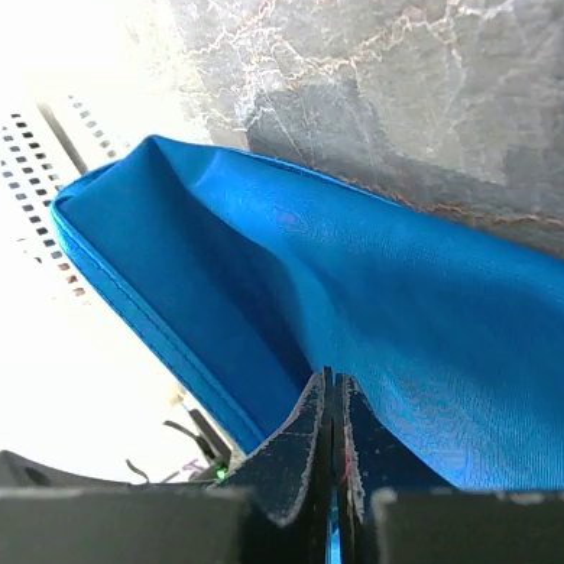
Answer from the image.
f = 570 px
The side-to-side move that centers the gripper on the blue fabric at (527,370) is 3.4 cm to the right.
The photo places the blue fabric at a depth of 10.0 cm.
